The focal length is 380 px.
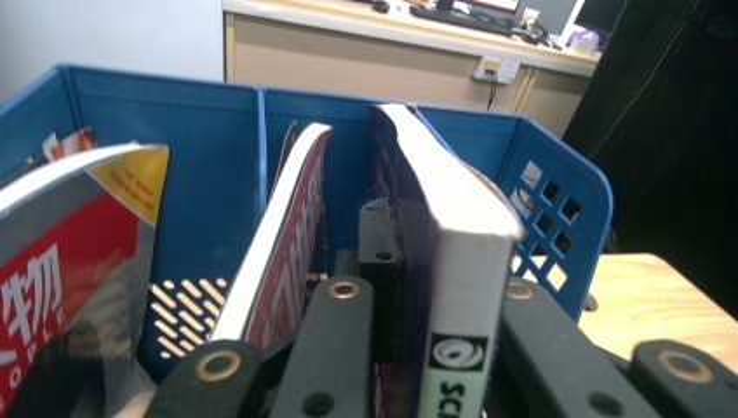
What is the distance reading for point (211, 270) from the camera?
24.8 centimetres

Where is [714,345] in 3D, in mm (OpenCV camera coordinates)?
(477, 189, 516)

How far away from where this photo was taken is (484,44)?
1.429 m

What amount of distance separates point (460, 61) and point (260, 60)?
749 millimetres

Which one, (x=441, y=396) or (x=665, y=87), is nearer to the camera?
(x=441, y=396)

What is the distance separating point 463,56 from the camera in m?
1.443

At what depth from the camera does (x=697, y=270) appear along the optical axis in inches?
52.12

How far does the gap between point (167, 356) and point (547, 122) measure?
5.993 feet

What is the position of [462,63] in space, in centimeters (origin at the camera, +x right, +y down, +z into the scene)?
(36.3, -56.2, 145.9)

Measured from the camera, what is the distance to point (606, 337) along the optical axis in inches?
19.07

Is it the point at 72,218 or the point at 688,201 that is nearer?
the point at 72,218

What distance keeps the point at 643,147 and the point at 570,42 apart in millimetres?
627

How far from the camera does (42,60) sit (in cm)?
114.8

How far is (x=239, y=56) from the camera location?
128.2 centimetres

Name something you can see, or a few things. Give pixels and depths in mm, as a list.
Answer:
- red-and-white magazine [282,244]: 106 mm
- rack [199,131]: 191 mm

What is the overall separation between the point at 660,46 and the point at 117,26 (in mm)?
1741

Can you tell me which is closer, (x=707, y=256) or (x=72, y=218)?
(x=72, y=218)

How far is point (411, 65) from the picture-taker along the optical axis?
1.425m
